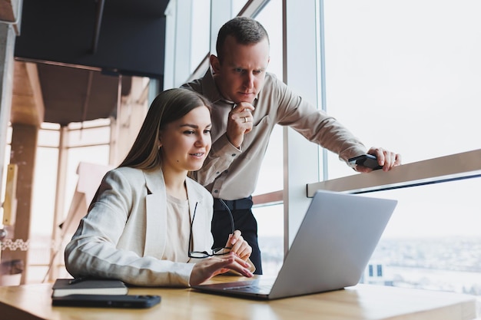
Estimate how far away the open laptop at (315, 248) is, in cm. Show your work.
Edge pixels: (195, 288), (396, 200)
True size across the line of sight: about 39.9 cm
Apparent size = sqrt((396 - 195)^2 + (288 - 200)^2) = 219 px
Focal length: about 470 px
Distance = focal length * true size / apparent size = 470 * 39.9 / 219 = 85.6 cm
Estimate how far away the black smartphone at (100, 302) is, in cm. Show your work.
Edge pixels: (52, 301), (160, 301)
True size across the line of sight: about 16.4 cm
Apparent size = 160 - 52 = 108 px
Distance = focal length * true size / apparent size = 470 * 16.4 / 108 = 71.4 cm
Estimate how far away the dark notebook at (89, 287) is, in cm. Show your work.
Edge pixels: (52, 287), (127, 288)
True size across the line of sight: about 13.0 cm
Apparent size = sqrt((127 - 52)^2 + (288 - 287)^2) = 75 px
Distance = focal length * true size / apparent size = 470 * 13.0 / 75 = 81.5 cm
